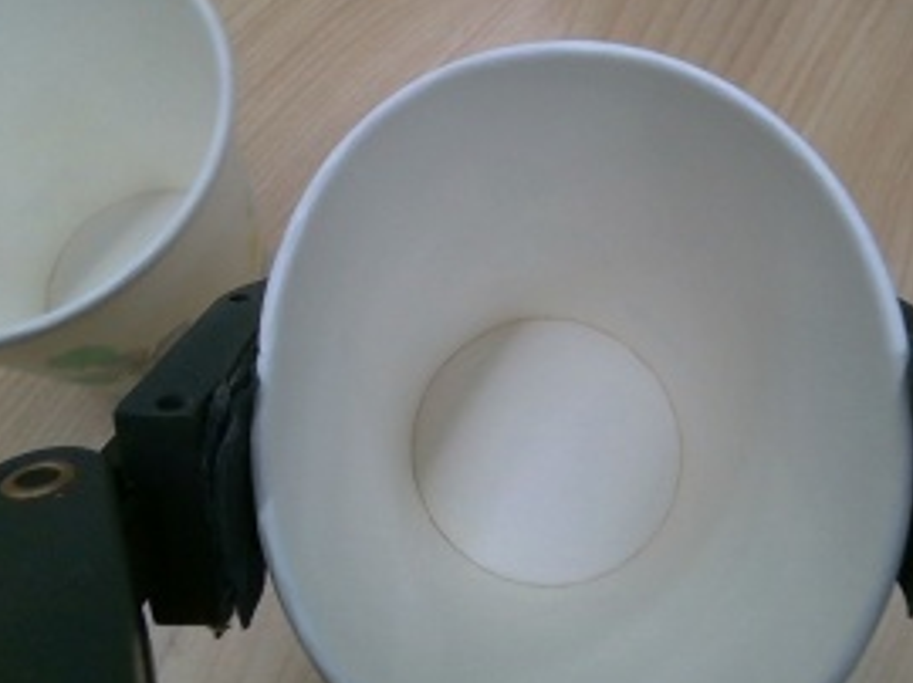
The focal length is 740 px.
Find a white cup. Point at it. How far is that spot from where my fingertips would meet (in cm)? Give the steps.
Where the fingertips would meet: at (542, 327), depth: about 11.2 cm
White cup: at (583, 458), depth: about 13.4 cm
Forward = object depth - fingertip depth = 13.4 - 11.2 = 2.2 cm
Right of the fingertips: about 1.0 cm
Down from the fingertips: about 2.4 cm
Total distance = sqrt(forward^2 + right^2 + down^2) = sqrt(2.2^2 + 1.0^2 + 2.4^2) = 3.4 cm
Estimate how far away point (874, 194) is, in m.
0.20
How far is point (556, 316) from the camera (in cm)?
14.4
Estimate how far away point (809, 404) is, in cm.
8.8
